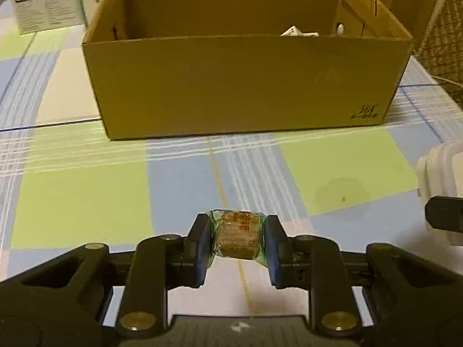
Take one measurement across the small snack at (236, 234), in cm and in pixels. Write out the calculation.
Physical size ≈ 2.1 cm
Opposite edges: (235, 258), (237, 211)
Size in pixels = √((237 − 235)² + (258 − 211)²) = 47 px
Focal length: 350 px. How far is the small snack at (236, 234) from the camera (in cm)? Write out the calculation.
Distance = focal length × physical size / size in pixels = 350 × 2.1 / 47 = 15.6 cm
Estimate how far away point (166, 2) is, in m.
0.46
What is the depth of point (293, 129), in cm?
40.0
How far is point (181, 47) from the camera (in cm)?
29.2
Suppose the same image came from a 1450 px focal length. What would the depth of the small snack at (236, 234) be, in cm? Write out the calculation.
Distance = focal length × physical size / size in pixels = 1450 × 2.1 / 47 = 64.8 cm
